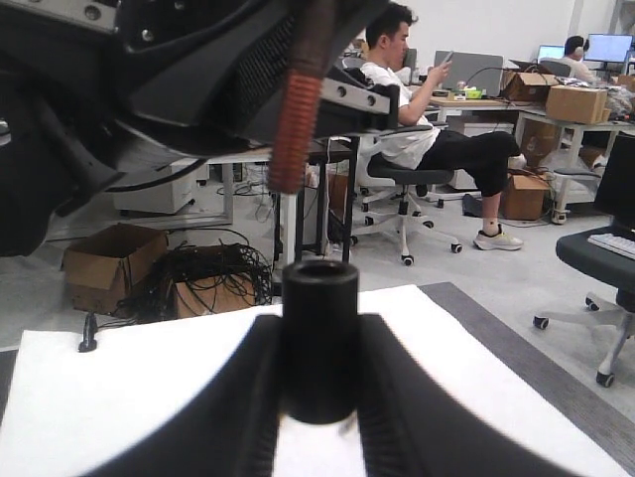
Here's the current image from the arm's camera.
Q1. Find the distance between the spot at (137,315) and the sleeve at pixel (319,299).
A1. 2.01 m

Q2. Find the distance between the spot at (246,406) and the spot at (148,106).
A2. 0.11 m

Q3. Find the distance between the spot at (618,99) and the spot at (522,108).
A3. 0.58 m

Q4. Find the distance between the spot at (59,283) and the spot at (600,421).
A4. 2.24 m

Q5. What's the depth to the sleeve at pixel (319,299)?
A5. 0.10 m

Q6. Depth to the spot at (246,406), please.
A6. 0.08 m

